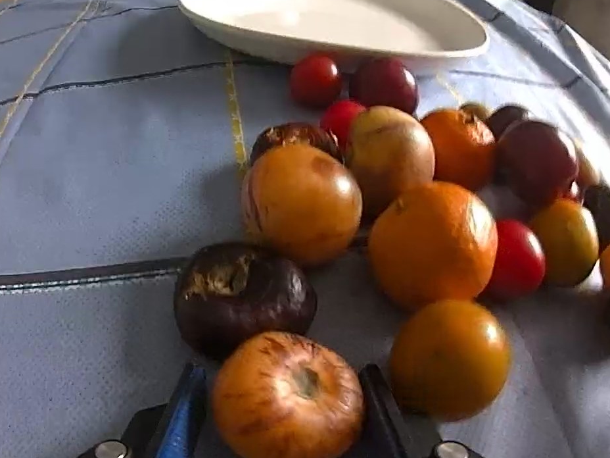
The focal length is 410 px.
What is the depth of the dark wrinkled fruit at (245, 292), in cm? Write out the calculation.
Physical size ~ 4.4 cm
Edges: (174, 315), (303, 274)
Apparent size = sqrt((303 - 174)**2 + (315 - 274)**2) = 135 px
Depth = focal length * physical size / apparent size = 410 * 4.4 / 135 = 13.4 cm
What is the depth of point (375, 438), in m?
0.09
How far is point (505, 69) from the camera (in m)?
0.30
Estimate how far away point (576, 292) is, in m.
0.15
